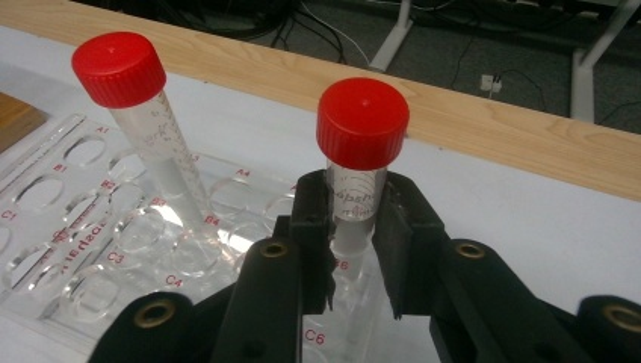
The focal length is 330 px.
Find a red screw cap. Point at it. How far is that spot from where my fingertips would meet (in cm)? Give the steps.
Where the fingertips would meet: at (346, 200), depth ≈ 11.2 cm
Red screw cap: at (117, 65), depth ≈ 8.4 cm
Ahead = object depth - fingertip depth = 8.4 - 11.2 = -2.8 cm
Right of the fingertips ≈ -6.1 cm
Down from the fingertips ≈ -3.6 cm
Total distance = sqrt(ahead^2 + right^2 + down^2) = sqrt((-2.8)^2 + (-6.1)^2 + (-3.6)^2) = 7.6 cm
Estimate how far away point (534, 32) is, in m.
1.509
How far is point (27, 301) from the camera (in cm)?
10.5
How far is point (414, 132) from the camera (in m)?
0.275
